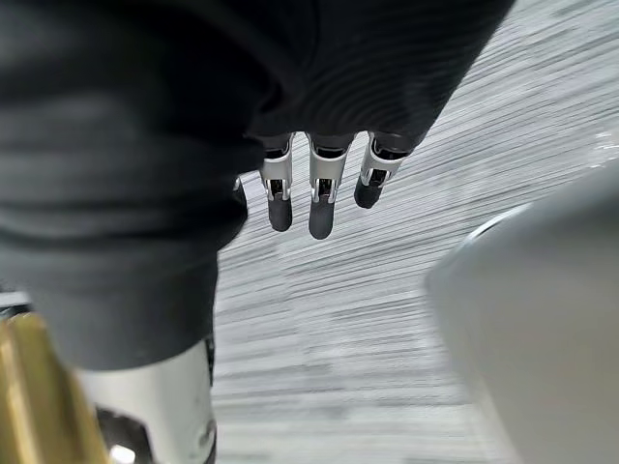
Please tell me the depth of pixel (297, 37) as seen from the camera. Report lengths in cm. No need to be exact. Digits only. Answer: 4
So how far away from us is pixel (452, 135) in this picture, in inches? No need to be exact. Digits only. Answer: 19
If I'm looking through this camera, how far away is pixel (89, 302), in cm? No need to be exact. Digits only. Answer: 5
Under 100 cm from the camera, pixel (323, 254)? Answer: Yes.
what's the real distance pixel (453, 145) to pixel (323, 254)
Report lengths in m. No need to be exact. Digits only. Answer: 0.31
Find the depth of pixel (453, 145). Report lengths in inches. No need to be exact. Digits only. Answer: 19
